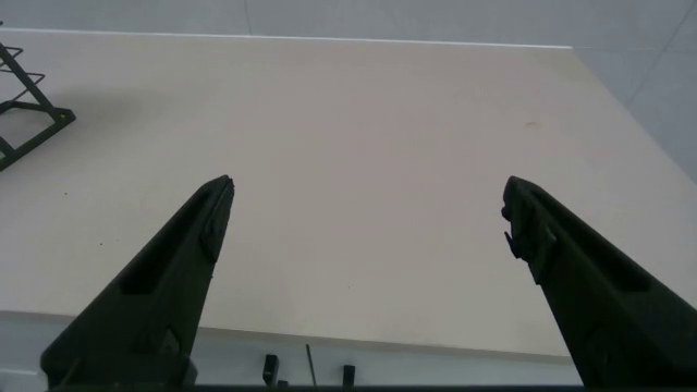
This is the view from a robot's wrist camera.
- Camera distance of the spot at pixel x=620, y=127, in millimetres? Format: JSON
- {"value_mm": 496}
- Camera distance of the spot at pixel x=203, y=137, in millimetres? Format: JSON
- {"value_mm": 468}
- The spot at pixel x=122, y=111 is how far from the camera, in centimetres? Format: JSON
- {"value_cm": 51.0}
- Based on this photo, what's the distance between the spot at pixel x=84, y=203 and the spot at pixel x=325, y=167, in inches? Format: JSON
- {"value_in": 10.6}
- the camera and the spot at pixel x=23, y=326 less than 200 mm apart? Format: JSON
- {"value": false}
